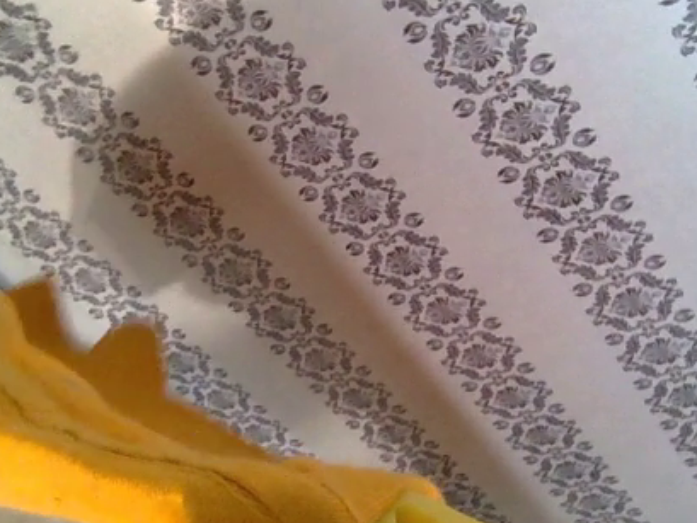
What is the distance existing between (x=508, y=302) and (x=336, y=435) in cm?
25.1

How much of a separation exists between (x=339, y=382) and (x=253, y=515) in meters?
0.565

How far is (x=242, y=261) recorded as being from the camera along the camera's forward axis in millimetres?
564

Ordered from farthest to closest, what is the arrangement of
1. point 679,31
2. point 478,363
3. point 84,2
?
point 478,363 > point 84,2 > point 679,31

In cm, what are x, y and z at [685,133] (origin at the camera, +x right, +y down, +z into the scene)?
(21.6, -8.2, 42.7)

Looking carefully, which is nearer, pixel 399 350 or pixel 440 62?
pixel 440 62

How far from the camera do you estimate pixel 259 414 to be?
0.689 m

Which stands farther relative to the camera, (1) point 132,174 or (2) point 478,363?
(2) point 478,363

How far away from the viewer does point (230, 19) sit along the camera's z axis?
43.4cm

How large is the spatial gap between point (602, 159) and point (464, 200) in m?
0.097

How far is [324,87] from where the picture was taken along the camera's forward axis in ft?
1.483

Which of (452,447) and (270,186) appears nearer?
(270,186)

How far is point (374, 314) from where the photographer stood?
574 millimetres

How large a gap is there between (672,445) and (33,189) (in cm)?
60.7

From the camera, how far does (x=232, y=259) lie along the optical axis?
1.852 ft

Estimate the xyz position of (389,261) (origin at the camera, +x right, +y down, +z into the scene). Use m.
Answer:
(0.033, 0.000, 0.536)

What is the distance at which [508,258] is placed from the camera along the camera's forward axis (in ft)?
1.682

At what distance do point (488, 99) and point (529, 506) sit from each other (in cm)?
46.5

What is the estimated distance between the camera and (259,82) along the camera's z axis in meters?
0.459

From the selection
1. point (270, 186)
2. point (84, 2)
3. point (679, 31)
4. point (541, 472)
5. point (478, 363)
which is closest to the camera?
point (679, 31)

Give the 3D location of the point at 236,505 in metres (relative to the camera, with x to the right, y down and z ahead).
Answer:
(-0.013, 0.029, 0.080)

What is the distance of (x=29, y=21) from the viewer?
0.459 m

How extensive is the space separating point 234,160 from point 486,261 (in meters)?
0.206
